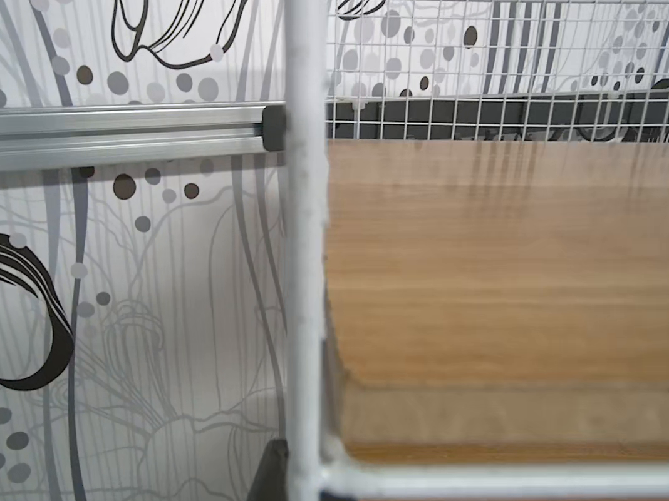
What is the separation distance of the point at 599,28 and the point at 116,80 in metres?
0.45

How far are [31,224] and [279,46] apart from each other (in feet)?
0.67

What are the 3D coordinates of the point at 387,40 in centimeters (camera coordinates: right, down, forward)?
(4.1, -15.8, 33.2)

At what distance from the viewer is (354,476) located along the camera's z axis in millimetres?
74

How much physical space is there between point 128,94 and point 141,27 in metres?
0.04

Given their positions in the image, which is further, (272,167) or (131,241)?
(272,167)

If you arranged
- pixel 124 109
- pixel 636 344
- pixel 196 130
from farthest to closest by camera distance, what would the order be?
pixel 196 130 > pixel 124 109 > pixel 636 344

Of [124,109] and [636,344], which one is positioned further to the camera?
[124,109]

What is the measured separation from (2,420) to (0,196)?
0.15 m

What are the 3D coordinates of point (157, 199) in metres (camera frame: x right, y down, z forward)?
(-0.127, -0.034, 0.290)

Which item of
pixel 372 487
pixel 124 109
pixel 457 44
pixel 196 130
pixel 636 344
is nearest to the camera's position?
pixel 372 487

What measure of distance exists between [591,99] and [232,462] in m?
0.49

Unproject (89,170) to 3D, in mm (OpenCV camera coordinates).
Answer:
(-163, -50, 263)

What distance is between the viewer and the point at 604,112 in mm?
464

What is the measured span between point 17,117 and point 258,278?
0.20m

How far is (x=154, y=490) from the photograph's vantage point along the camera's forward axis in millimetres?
366

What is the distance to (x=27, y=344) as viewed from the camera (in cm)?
27.9

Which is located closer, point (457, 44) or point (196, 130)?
point (196, 130)

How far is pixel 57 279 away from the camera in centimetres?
27.5

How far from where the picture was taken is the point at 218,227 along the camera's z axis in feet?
1.04

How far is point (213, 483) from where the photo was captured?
1.293ft

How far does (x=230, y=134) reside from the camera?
281 millimetres

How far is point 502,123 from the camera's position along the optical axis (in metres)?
0.41
